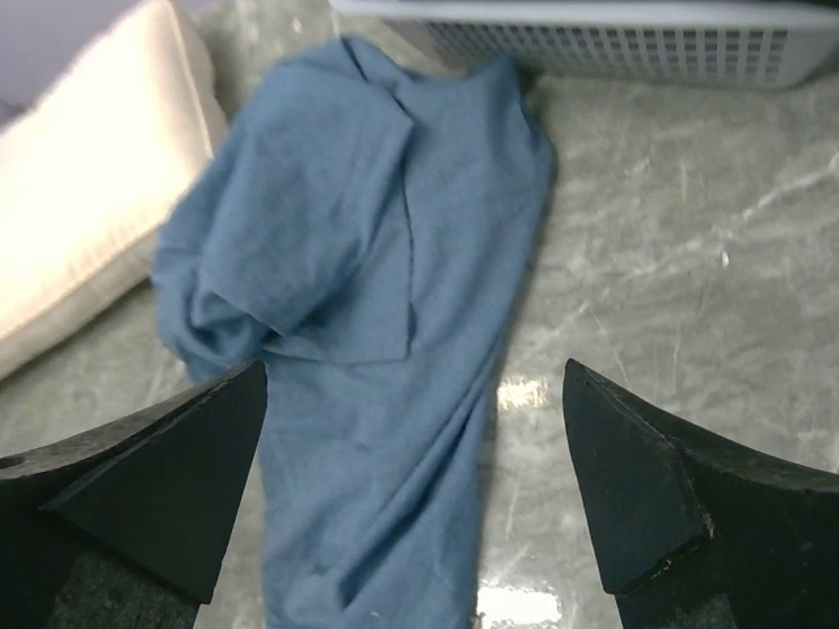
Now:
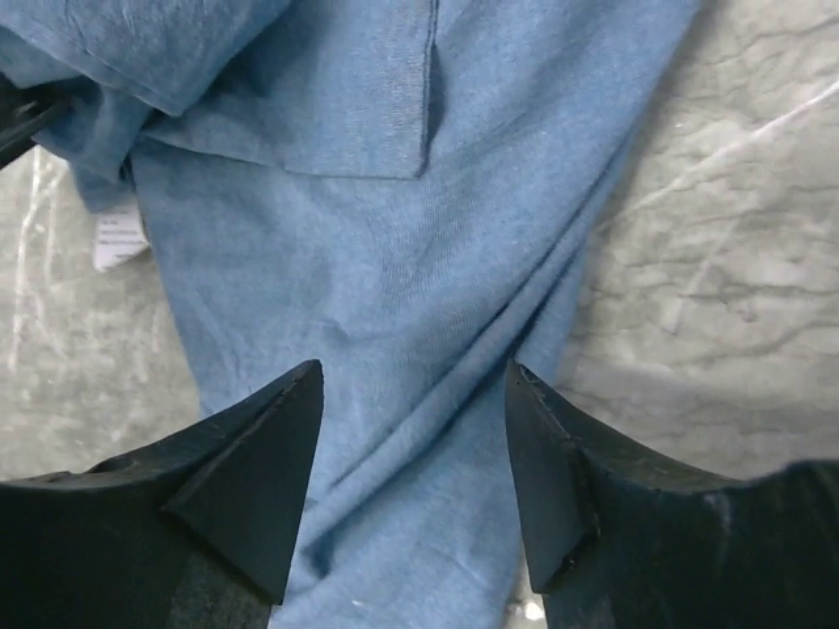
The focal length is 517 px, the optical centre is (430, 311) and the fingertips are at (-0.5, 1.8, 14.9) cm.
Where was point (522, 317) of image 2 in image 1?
[459, 423]
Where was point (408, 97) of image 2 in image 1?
[400, 323]
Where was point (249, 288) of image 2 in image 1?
[309, 430]
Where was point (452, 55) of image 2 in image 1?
[419, 306]
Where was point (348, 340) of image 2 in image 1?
[368, 449]
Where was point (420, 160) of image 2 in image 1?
[406, 350]
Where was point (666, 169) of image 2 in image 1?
[520, 351]
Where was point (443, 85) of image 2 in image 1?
[415, 318]
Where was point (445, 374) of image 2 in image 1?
[422, 458]
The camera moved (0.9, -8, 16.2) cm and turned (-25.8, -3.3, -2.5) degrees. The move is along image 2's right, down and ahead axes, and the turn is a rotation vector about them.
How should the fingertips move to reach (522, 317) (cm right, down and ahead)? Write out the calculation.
Same point in image 1: (459, 423)
Lens distortion: small
Without the rotation = (459, 423) rotated by (25.8, 3.3, 2.5) degrees = (490, 188)
Disparity in y = 188 - 317 = -129 px
Pixels from centre = 188 - 311 = -123 px
Depth = (focal length * move down - pixels from centre * move ahead) / disparity = (517 * (-8) - (-123) * 16.2) / (-129) = (-4136 - (-1992.6)) / (-129) = -2143.4 / (-129) = 16.6 cm
Right of the camera = (x - centre x) * depth / focal length = (522 - 430) * 16.6 / 517 = 3.0 cm
Down from the camera = (y - centre y) * depth / focal length = (317 - 311) * 16.6 / 517 = 0.2 cm
From the fingertips = (right, down, depth) - fingertips = (3.0, 0.2, 16.6) - (-0.5, 1.8, 14.9) = (3.5, -1.6, 1.7) cm
Would the fingertips close on that exact spot? no
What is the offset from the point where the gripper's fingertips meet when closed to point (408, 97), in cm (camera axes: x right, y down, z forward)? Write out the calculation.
Same point in image 1: (400, 323)
Lens distortion: small
Without the rotation = (400, 323) rotated by (25.8, 3.3, 2.5) degrees = (434, 75)
Disparity in x = 434 - 408 = 26 px
Pixels from centre = 434 - 430 = 4 px
Depth = (focal length * move right - pixels from centre * move ahead) / disparity = (517 * 0.9 - 4 * 16.2) / 26 = (465.3 - 64.8) / 26 = 400.5 / 26 = 15.4 cm
Right of the camera = (x - centre x) * depth / focal length = (408 - 430) * 15.4 / 517 = -0.7 cm
Down from the camera = (y - centre y) * depth / focal length = (97 - 311) * 15.4 / 517 = -6.4 cm
From the fingertips = (right, down, depth) - fingertips = (-0.7, -6.4, 15.4) - (-0.5, 1.8, 14.9) = (-0.2, -8.2, 0.5) cm
Would the fingertips close on that exact spot? no
